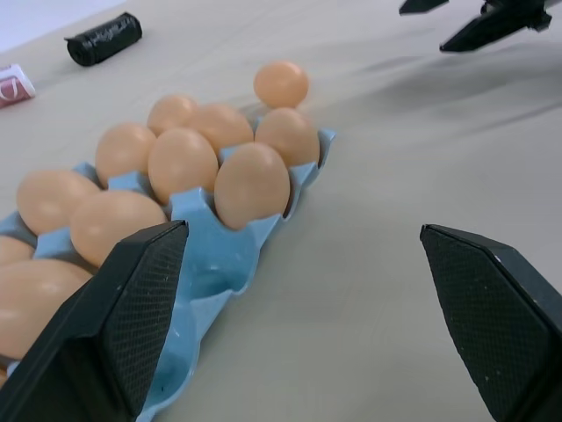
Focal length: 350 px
depth reading for point (176, 146) = 205 millimetres
dist point (39, 202) to point (176, 146) = 79 millimetres
front-most of point (7, 303), point (39, 202) = point (7, 303)
